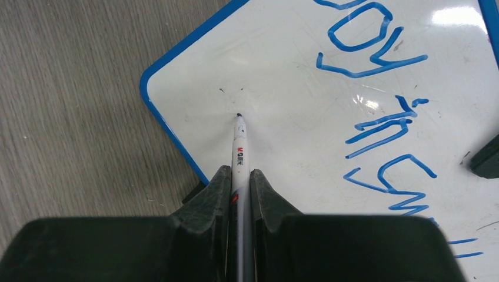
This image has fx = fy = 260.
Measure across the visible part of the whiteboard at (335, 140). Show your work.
True size ≈ 21.3 cm
Opposite edges: (173, 140), (488, 140)
Size in the image = 488 - 173 = 315 px
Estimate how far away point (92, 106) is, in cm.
19.9
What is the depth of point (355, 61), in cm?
14.9
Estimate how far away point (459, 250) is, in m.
0.19
